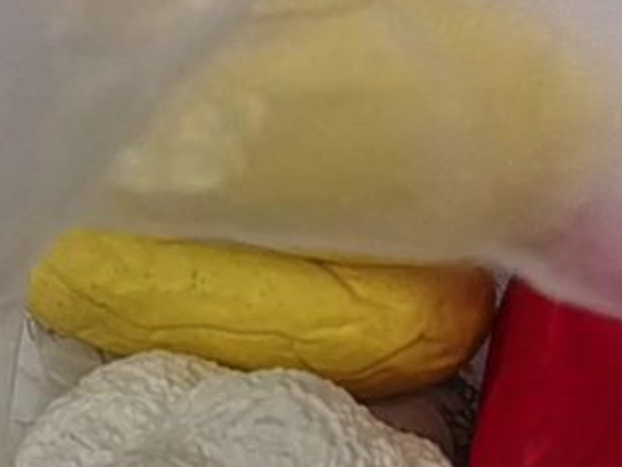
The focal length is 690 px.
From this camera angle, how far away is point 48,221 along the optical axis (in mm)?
193

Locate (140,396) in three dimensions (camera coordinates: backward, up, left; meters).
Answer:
(-0.118, -0.029, 0.031)

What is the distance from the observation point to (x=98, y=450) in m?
0.11

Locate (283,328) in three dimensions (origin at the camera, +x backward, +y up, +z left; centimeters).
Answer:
(-13.8, -1.9, 0.6)

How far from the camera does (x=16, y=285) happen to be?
181 mm

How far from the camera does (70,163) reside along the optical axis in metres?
0.21

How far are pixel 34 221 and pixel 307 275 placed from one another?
96 millimetres

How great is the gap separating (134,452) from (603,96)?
0.22 m

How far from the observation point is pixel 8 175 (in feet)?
0.66

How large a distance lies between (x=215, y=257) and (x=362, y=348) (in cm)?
3.6

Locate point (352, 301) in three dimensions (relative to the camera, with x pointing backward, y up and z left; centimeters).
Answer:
(-14.1, -1.4, -0.9)

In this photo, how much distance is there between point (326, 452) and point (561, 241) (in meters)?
0.14

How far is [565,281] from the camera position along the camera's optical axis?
202 mm

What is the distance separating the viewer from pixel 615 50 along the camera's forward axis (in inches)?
10.52

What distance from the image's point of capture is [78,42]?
0.771ft

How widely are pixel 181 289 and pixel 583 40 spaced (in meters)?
0.21

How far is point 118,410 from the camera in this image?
0.381ft

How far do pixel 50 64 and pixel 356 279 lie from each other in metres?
0.15
